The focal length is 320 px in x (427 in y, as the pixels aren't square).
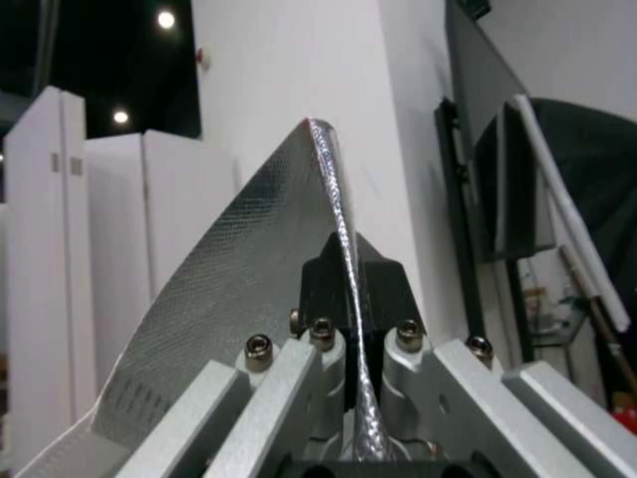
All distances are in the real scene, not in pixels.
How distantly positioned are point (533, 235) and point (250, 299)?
1.19 meters

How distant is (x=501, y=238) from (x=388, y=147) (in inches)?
15.26

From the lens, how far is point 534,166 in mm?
1223

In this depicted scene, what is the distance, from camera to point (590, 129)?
111.8 cm

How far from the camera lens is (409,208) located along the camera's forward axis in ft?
3.15

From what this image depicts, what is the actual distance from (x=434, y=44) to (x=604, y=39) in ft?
6.02

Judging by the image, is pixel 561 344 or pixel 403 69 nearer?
pixel 403 69

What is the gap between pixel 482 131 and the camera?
983 millimetres

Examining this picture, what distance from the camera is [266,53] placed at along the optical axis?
152.7cm

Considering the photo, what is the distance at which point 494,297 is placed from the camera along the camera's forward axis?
3.630 feet

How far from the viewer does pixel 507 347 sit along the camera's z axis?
112.7 cm

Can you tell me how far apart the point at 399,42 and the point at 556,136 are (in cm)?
63.3

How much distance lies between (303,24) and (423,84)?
0.55 meters

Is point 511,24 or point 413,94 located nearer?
point 413,94

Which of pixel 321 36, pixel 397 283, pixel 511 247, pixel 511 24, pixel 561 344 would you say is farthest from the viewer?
pixel 511 24

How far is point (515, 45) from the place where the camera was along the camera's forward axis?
2.55 metres

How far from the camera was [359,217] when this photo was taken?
1.10m

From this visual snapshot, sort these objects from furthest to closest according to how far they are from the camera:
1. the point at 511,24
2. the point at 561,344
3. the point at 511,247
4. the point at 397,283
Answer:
1. the point at 511,24
2. the point at 561,344
3. the point at 511,247
4. the point at 397,283

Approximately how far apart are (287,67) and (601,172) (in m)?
1.20

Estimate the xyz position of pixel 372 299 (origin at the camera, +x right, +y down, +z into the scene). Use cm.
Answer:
(1.7, 1.4, 10.7)

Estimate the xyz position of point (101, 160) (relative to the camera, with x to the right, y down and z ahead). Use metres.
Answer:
(-0.760, -0.214, 1.114)

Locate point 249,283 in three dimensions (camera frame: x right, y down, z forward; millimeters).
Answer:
(-38, 17, 174)

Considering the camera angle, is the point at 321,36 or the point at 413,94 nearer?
the point at 413,94
